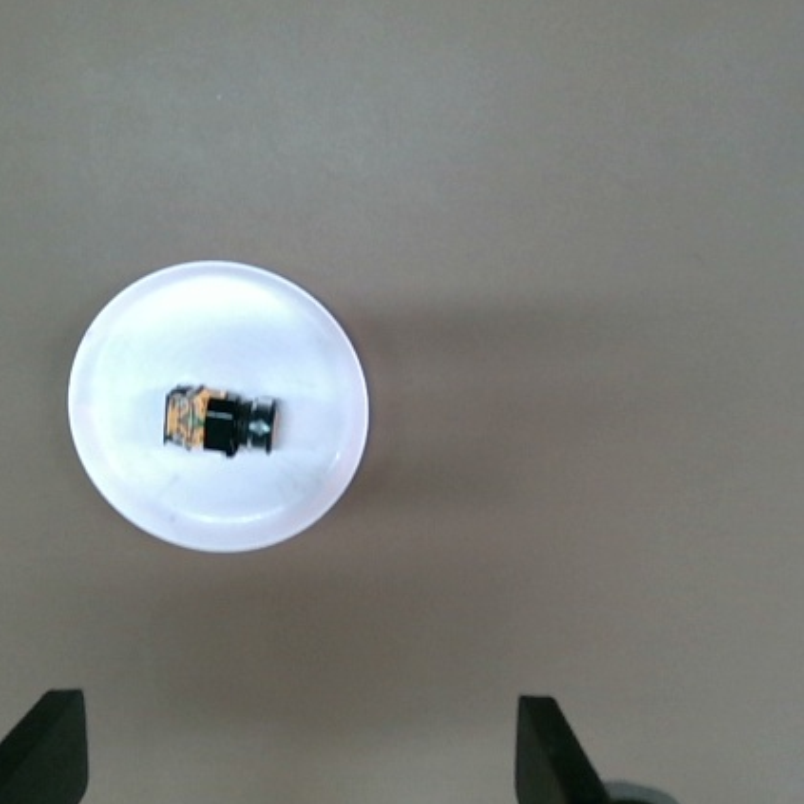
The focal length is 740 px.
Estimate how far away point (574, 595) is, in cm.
52.3
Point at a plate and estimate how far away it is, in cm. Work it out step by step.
Location: (230, 327)
Edge pixels: (69, 406), (367, 406)
Span in the image = 367 - 69 = 298 px
Physical span ≈ 18.4 cm
Distance = focal length · physical span / span in the image = 740 · 18.4 / 298 = 45.7 cm
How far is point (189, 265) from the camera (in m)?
0.432
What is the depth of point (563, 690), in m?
0.545
